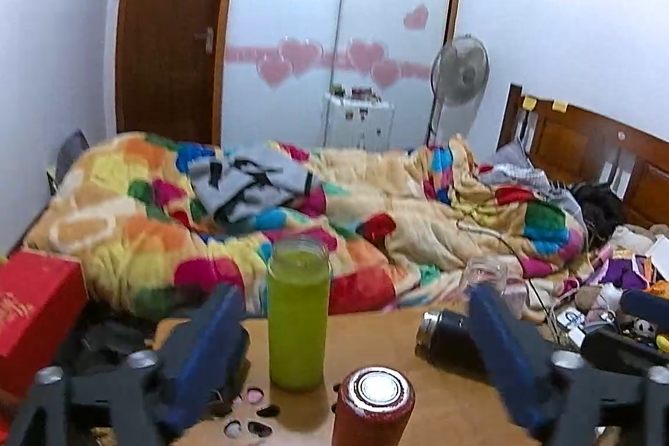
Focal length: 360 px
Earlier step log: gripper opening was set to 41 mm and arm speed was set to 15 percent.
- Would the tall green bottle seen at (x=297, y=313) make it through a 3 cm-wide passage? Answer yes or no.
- No
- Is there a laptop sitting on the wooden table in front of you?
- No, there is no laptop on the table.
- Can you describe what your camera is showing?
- My camera shows a cluttered bedroom with a colourful blanket on a bed, a standing fan and sliding doors with pink hearts behind it, and a wooden table in front holding a green bottle, a red container and a dark container lying on its side, with gripper fingers in the foreground.
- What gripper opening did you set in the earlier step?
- I set the gripper opening to 41 mm.
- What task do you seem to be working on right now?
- I seem to be reaching toward the bottles and containers on a small wooden table, probably to pick one up or move it.
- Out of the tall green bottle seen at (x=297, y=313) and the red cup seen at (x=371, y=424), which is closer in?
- It looks like the red cup is nearer.
